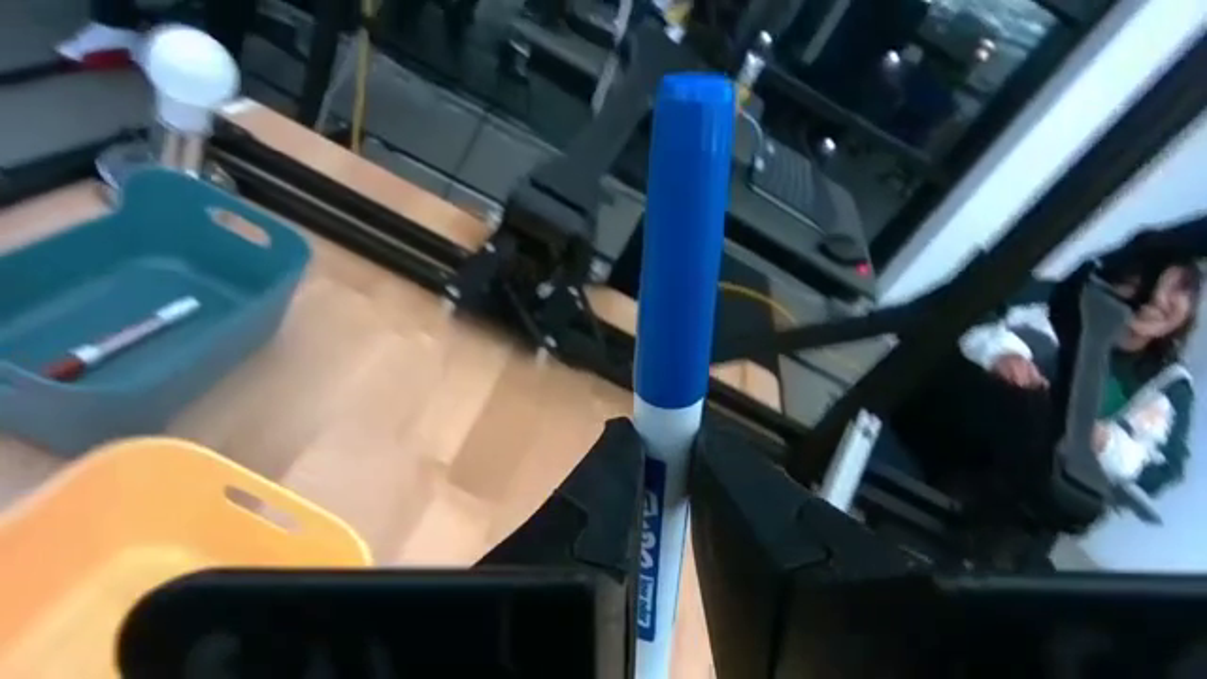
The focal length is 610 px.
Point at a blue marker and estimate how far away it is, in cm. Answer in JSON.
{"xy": [693, 106], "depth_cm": 8.0}
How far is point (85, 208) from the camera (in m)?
0.48
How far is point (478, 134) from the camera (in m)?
2.76
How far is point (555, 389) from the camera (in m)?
0.59
